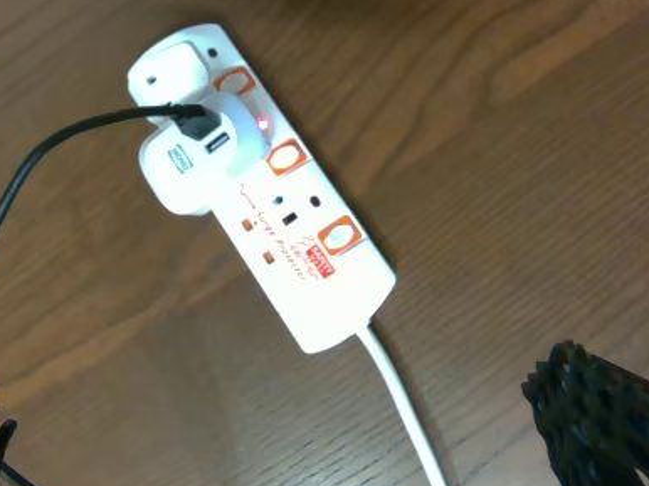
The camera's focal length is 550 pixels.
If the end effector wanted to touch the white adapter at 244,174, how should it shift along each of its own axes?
0.2 cm left / 3.8 cm down / 22.2 cm forward.
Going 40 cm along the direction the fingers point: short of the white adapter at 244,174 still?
No.
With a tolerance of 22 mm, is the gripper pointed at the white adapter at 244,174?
No.
